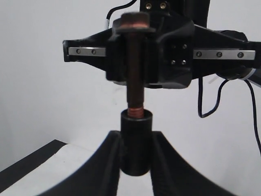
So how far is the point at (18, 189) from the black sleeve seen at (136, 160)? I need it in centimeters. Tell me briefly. It's about 60.7 centimetres.
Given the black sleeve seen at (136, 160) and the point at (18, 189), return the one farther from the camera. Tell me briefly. I'd go with the point at (18, 189).
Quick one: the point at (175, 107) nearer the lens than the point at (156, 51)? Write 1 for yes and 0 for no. 0
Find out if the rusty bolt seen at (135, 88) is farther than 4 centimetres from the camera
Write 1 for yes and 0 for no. 1
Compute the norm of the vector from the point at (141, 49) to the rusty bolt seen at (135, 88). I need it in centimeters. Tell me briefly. Roughly 2.0 centimetres in a straight line.
